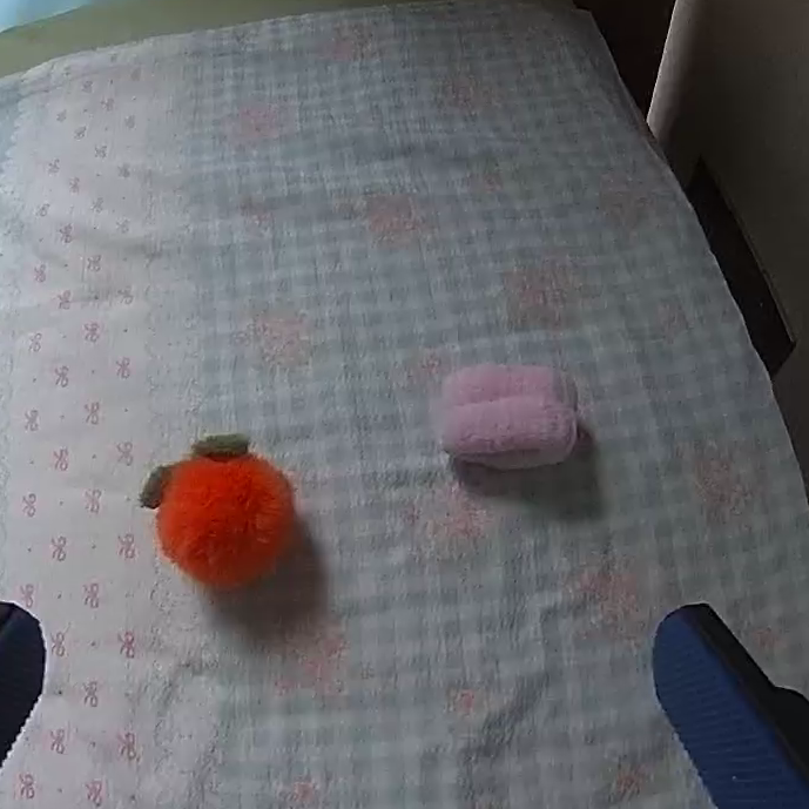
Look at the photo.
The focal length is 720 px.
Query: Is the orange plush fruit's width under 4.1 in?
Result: Yes
